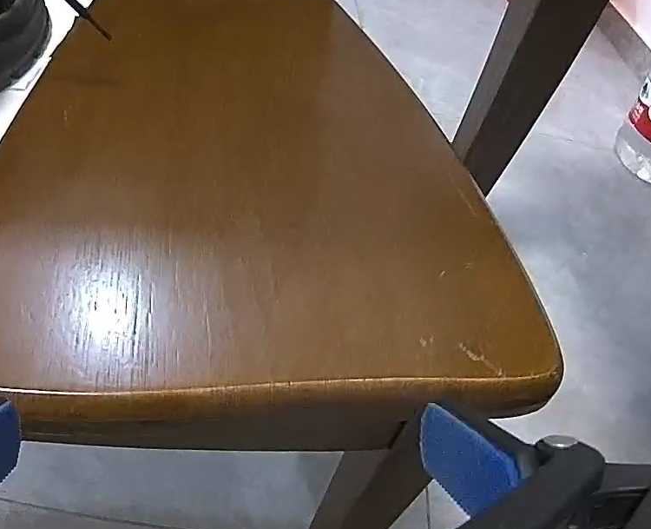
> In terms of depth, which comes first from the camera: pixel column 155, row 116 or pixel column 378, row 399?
pixel column 378, row 399
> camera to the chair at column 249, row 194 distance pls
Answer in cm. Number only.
30
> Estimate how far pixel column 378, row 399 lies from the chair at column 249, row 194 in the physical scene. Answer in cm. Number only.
12
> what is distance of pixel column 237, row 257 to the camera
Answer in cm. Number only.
27
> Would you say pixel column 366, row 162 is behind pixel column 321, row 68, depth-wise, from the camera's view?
no
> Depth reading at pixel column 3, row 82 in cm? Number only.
31
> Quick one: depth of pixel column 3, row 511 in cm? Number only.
57
